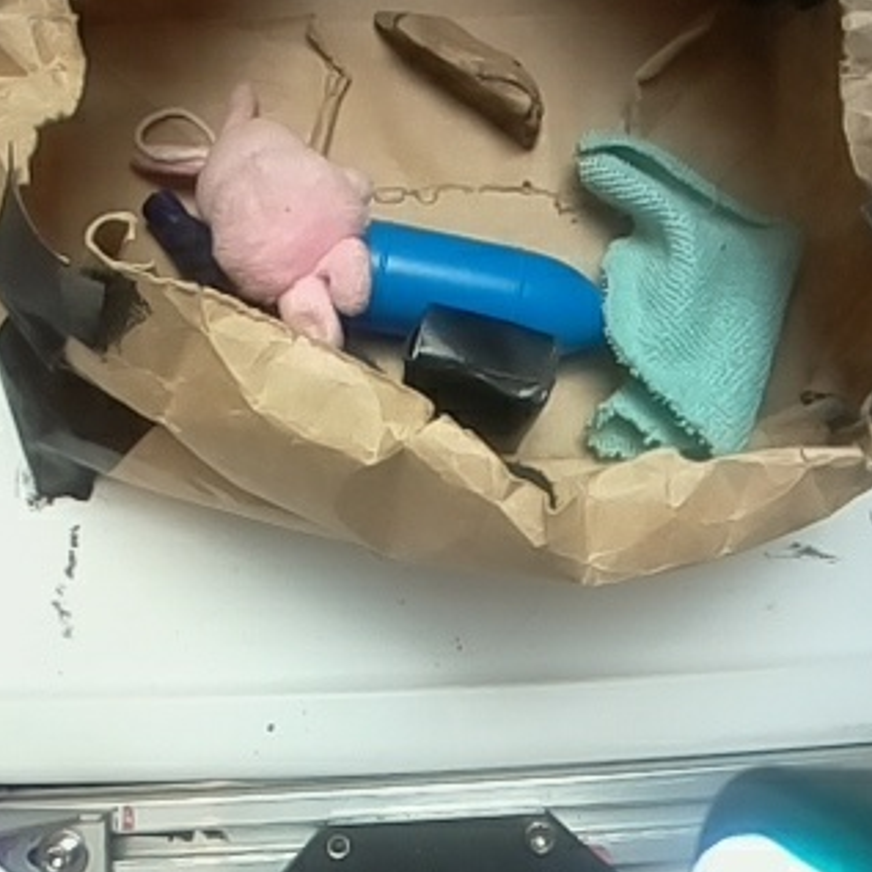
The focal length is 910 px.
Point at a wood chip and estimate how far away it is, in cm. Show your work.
Position in the image: (460, 70)
Opposite edges: (391, 11), (543, 120)
Span in pixels = √((543 − 391)² + (120 − 11)²) = 187 px
Actual span ≈ 6.2 cm
Distance from the camera = focal length × actual span ÷ span in pixels = 910 × 6.2 ÷ 187 = 30.2 cm
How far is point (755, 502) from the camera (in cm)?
19.5
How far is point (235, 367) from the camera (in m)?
0.19
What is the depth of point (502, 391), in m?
0.25
